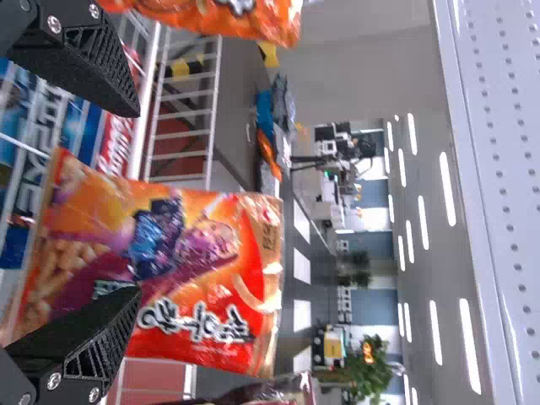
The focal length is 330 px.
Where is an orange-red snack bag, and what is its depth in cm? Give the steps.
Position in the image: (201, 251)
Edge pixels: (35, 244), (282, 280)
Span in pixels = sqrt((282 - 35)^2 + (280 - 244)^2) = 250 px
Actual span: about 20.8 cm
Distance from the camera = focal length * actual span / span in pixels = 330 * 20.8 / 250 = 27.5 cm
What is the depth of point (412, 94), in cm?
197.7
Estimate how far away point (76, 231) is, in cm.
26.1
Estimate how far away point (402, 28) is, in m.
1.621
